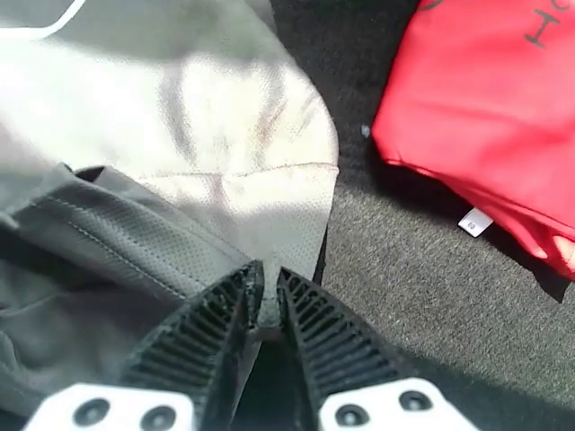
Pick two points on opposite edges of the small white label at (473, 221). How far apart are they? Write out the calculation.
Real size ≈ 1.5 cm
Opposite edges: (466, 214), (483, 231)
Size in pixels = √((483 - 466)² + (231 - 214)²) = 24 px
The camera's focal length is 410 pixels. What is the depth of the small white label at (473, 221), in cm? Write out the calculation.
Distance = focal length · real size / size in pixels = 410 · 1.5 / 24 = 25.6 cm
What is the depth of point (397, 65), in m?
0.227
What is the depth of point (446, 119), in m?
0.216
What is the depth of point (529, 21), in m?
0.217
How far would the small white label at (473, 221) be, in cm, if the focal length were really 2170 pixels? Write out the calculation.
Distance = focal length · real size / size in pixels = 2170 · 1.5 / 24 = 135.6 cm
